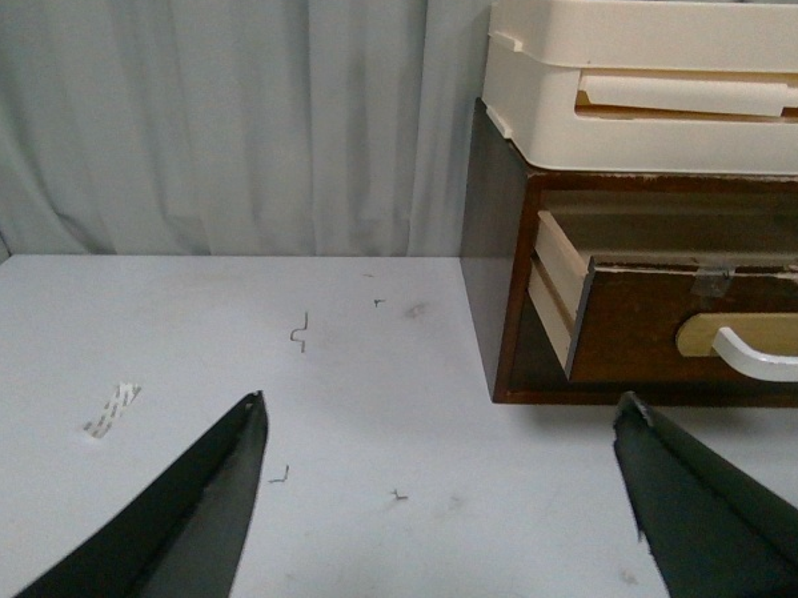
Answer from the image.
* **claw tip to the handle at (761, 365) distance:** 250 mm
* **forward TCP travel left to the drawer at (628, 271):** 163 mm
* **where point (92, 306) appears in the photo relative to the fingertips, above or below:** above
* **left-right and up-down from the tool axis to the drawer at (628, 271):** right by 119 mm / down by 60 mm
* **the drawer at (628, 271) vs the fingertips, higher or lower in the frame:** higher
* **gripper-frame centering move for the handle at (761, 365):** right by 185 mm / down by 100 mm
